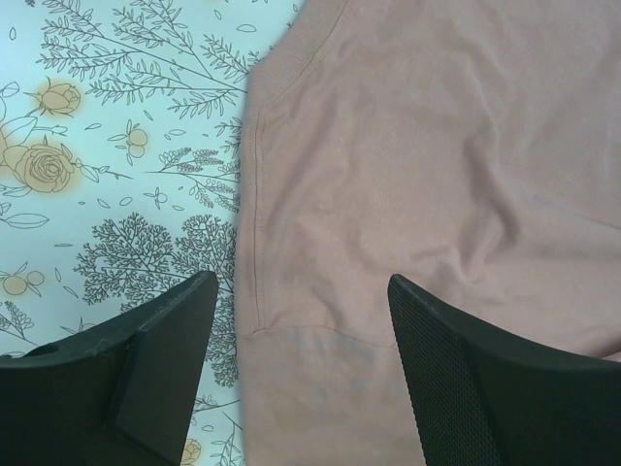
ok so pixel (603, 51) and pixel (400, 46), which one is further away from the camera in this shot pixel (603, 51)
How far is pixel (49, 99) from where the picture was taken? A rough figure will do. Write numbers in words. two hundred seven millimetres
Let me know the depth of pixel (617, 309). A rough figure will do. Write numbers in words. three hundred six millimetres
